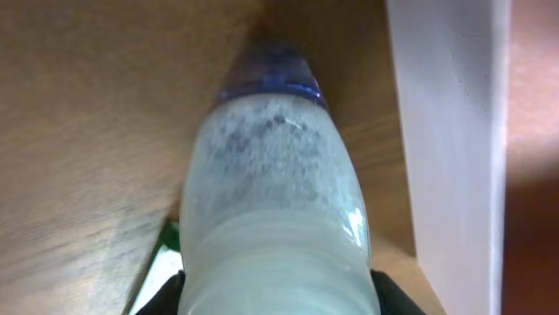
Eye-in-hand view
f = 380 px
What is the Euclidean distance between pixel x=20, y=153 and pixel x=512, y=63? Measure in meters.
about 0.264m
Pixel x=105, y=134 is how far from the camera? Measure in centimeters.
about 20.1cm
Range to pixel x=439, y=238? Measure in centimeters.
about 19.7cm
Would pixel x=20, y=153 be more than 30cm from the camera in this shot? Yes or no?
no
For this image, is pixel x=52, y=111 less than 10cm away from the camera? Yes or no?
no
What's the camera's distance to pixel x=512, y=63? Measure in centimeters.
about 19.3cm
